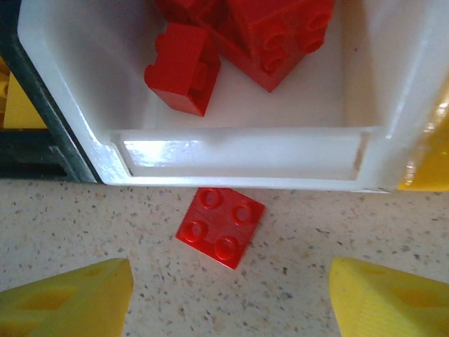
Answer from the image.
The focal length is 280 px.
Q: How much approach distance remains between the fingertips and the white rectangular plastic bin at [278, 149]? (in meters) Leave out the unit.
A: 0.025
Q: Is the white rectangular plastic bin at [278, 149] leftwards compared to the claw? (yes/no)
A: no
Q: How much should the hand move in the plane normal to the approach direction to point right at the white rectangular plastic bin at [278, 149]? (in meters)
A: 0.018 to the right and 0.035 up
